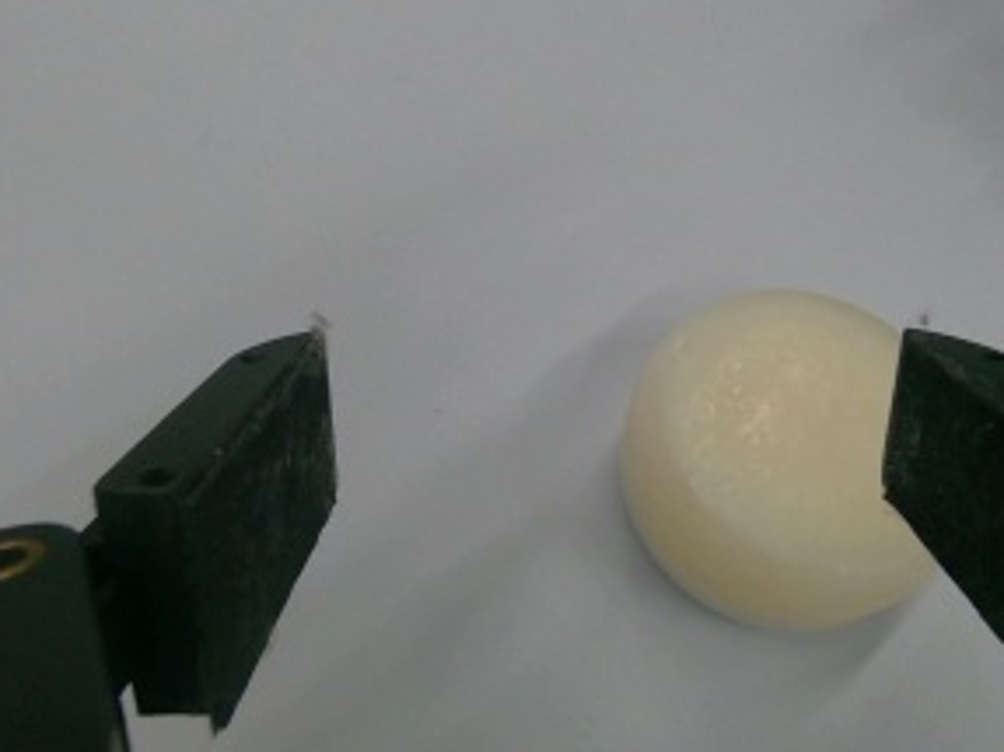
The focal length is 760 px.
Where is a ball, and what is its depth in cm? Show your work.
Position in the image: (771, 452)
Edge pixels: (743, 293), (790, 622)
Span in the image = sqrt((790 - 743)^2 + (622 - 293)^2) = 332 px
Physical span: about 6.3 cm
Distance from the camera = focal length * physical span / span in the image = 760 * 6.3 / 332 = 14.4 cm
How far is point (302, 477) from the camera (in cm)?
8.8
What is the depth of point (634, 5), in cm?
26.7
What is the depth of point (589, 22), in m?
0.260
